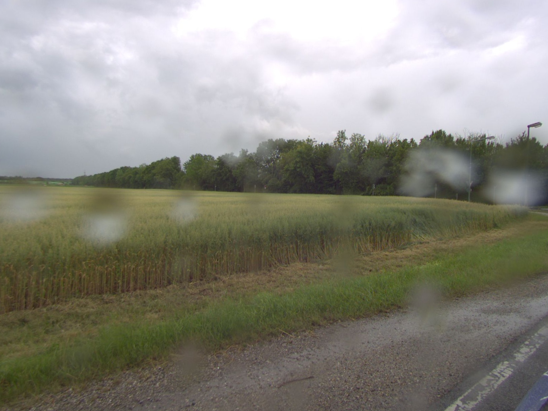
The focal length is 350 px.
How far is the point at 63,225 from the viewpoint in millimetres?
7147

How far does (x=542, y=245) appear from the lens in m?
9.35

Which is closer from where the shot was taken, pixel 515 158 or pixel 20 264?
pixel 20 264

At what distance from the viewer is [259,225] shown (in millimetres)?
7978

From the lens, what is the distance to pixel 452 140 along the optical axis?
59894 mm

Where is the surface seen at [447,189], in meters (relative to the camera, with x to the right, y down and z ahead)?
(29.61, -2.61, 60.41)

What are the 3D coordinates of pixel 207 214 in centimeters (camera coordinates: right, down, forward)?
(-181, 23, 967)

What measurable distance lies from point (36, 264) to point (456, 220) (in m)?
14.6

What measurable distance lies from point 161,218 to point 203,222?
1.34m

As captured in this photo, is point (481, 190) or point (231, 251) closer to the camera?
point (231, 251)

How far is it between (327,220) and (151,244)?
5.02 metres

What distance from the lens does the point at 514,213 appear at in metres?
19.0

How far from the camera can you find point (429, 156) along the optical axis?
60.1 m

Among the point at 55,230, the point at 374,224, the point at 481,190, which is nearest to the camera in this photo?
the point at 55,230

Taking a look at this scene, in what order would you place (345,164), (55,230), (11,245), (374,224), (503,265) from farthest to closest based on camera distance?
(345,164) > (374,224) > (503,265) > (55,230) > (11,245)

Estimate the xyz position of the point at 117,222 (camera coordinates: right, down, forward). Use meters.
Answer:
(-3.42, 0.36, 7.72)

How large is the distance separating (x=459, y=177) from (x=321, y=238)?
54615 millimetres

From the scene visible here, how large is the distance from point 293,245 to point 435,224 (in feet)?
27.1

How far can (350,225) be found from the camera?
945 centimetres

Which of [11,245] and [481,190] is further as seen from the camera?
[481,190]

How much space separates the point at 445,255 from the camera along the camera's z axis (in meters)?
8.64

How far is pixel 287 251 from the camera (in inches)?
338

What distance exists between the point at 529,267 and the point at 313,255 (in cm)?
442
